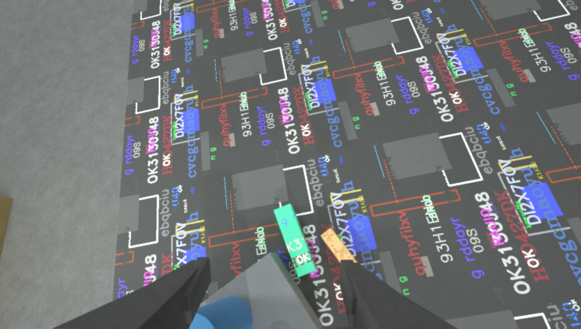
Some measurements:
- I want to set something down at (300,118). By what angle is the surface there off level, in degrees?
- Roughly 0 deg.
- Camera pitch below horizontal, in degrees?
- Roughly 69 deg.
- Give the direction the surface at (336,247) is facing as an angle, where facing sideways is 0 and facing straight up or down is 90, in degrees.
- Roughly 89 deg.
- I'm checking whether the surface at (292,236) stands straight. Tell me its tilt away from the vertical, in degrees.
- Roughly 90 deg.
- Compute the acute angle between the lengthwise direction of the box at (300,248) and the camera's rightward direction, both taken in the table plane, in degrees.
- Roughly 69 deg.
